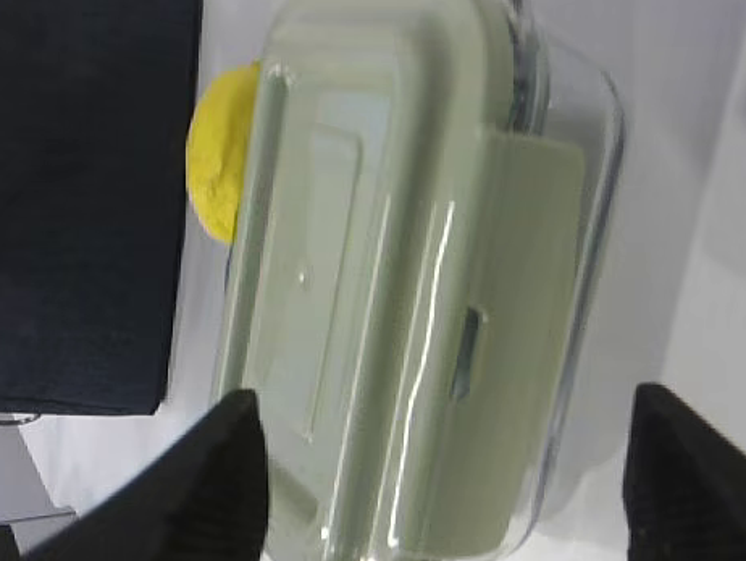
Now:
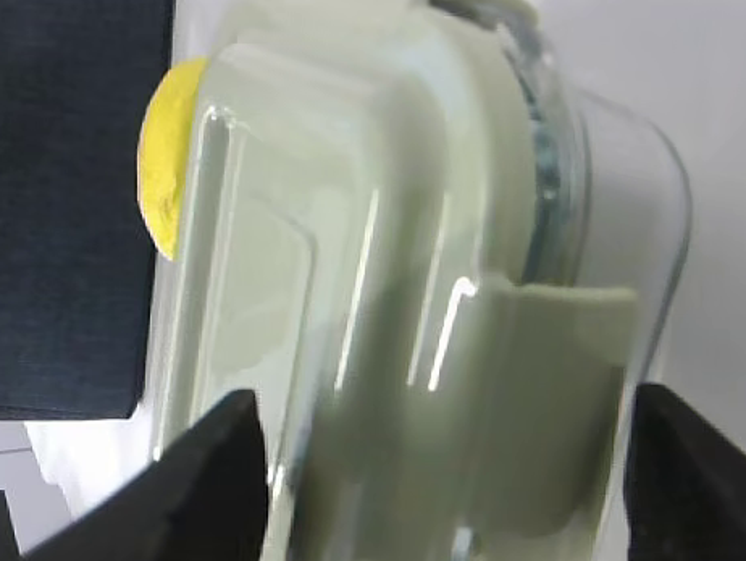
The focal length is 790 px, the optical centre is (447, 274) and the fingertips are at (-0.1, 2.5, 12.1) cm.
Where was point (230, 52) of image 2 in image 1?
[291, 25]
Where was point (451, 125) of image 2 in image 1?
[458, 38]
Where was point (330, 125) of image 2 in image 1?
[372, 56]
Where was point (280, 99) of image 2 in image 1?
[333, 47]
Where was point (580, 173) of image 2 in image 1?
[543, 80]
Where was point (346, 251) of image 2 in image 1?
[386, 141]
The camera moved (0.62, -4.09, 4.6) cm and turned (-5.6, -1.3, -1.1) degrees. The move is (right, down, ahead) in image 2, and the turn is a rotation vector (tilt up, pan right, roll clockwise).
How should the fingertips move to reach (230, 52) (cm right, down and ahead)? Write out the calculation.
In image 1: (291, 25)
Lens distortion: small
Corrected for the turn = (291, 25) rotated by (5.6, 1.3, 1.1) degrees = (310, -65)
Parallax in y = -65 - 52 = -117 px
Pixels from centre = -65 - 274 = -339 px
Depth = (focal length * move down - pixels from centre * move ahead) / parallax = (790 * (-4.09) - (-339) * 4.6) / (-117) = (-3231.1 - (-1559.4)) / (-117) = -1671.7 / (-117) = 14.3 cm
Right of the camera = (x - centre x) * depth / focal length = (230 - 447) * 14.3 / 790 = -3.9 cm
Down from the camera = (y - centre y) * depth / focal length = (52 - 274) * 14.3 / 790 = -4.0 cm
From the fingertips = (right, down, depth) - fingertips = (-3.9, -4.0, 14.3) - (-0.1, 2.5, 12.1) = (-3.8, -6.5, 2.2) cm
Between the fingers? no
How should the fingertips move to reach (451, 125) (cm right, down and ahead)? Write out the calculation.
In image 1: (458, 38)
Lens distortion: small
Corrected for the turn = (458, 38) rotated by (5.6, 1.3, 1.1) degrees = (482, -49)
Parallax in y = -49 - 125 = -174 px
Pixels from centre = -49 - 274 = -323 px
Depth = (focal length * move down - pixels from centre * move ahead) / parallax = (790 * (-4.09) - (-323) * 4.6) / (-174) = (-3231.1 - (-1485.8)) / (-174) = -1745.3 / (-174) = 10.0 cm
Right of the camera = (x - centre x) * depth / focal length = (451 - 447) * 10.0 / 790 = 0.1 cm
Down from the camera = (y - centre y) * depth / focal length = (125 - 274) * 10.0 / 790 = -1.9 cm
From the fingertips = (right, down, depth) - fingertips = (0.1, -1.9, 10.0) - (-0.1, 2.5, 12.1) = (0.2, -4.4, -2.1) cm
Between the fingers? no
